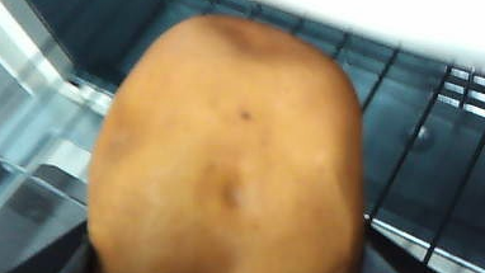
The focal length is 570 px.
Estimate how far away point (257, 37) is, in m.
0.117
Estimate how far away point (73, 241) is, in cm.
11.4
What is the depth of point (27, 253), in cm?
31.2
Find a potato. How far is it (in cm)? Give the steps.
Location: (225, 175)
Opposite edges: (89, 218), (362, 227)
Apparent span = √((362 - 89)² + (227 - 218)²) = 273 px
Actual span ≈ 5.2 cm
Distance = focal length × actual span / apparent span = 570 × 5.2 / 273 = 10.9 cm
